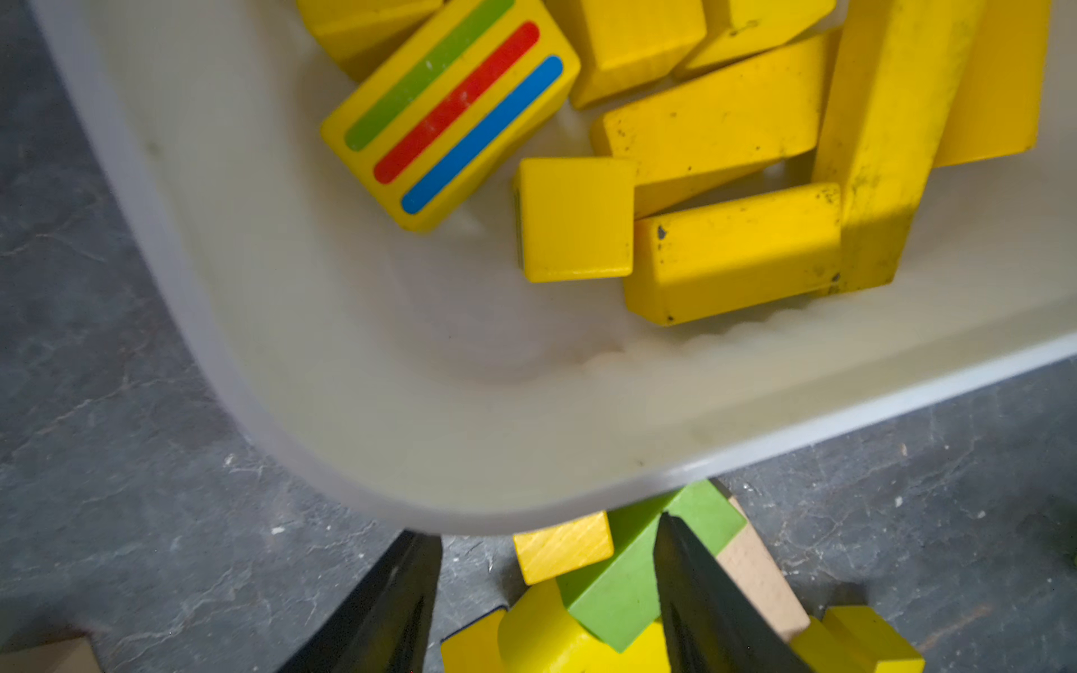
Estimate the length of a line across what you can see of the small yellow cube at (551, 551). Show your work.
Real span ≈ 3.0 cm
Edge pixels: (518, 561), (610, 535)
Span in the image = √((610 - 518)² + (561 - 535)²) = 96 px
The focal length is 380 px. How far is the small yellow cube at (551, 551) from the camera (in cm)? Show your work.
Distance = focal length × real span / span in the image = 380 × 3.0 / 96 = 11.9 cm
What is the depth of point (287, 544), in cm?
12.9
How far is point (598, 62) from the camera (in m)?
0.090
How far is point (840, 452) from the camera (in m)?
0.161
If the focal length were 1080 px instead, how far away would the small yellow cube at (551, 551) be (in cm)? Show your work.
Distance = focal length × real span / span in the image = 1080 × 3.0 / 96 = 33.8 cm
